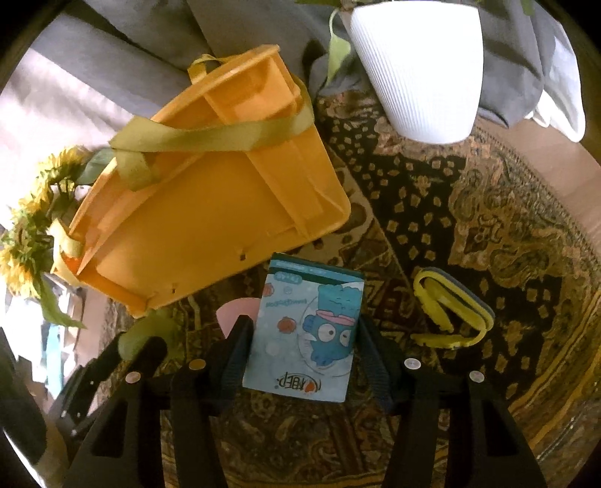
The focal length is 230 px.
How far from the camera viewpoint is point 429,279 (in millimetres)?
122

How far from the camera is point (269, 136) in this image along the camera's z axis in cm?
10.8

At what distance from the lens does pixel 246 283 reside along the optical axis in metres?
0.20

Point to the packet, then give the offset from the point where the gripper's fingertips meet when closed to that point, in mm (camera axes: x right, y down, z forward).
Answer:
(304, 334), offset (-1, 0, -24)

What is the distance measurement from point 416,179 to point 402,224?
53 mm

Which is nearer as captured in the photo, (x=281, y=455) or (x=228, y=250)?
(x=281, y=455)

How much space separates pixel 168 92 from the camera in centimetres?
22.2

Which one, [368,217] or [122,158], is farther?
[368,217]

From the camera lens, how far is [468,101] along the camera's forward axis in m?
0.14

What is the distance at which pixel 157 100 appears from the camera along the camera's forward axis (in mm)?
228

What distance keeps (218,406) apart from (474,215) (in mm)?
201

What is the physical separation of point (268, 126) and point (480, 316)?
14.8 centimetres

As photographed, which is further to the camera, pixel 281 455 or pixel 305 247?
pixel 305 247

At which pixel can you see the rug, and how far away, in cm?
(470, 210), 14.8 cm

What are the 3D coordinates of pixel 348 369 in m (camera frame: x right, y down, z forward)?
(0.022, 0.055, 0.104)

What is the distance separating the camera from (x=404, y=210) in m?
0.17

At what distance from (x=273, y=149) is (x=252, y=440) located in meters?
0.20

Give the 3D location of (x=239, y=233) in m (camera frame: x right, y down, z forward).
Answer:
(-0.052, -0.020, 0.180)

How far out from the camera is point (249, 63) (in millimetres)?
73
